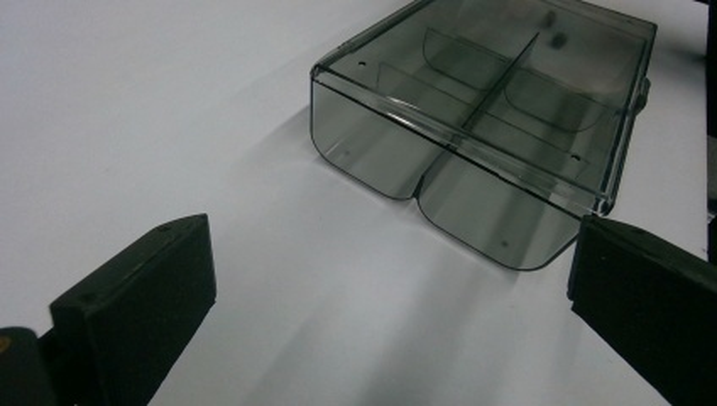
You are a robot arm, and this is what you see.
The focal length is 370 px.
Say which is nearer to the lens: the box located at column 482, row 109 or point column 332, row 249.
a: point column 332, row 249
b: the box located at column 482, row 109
a
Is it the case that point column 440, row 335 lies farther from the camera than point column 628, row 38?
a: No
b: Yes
a
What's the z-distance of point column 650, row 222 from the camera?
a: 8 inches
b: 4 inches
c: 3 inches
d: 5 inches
a
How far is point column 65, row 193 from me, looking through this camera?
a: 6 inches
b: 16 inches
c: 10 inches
a
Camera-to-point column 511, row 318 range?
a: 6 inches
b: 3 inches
a
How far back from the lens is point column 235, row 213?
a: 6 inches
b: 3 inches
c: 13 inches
a
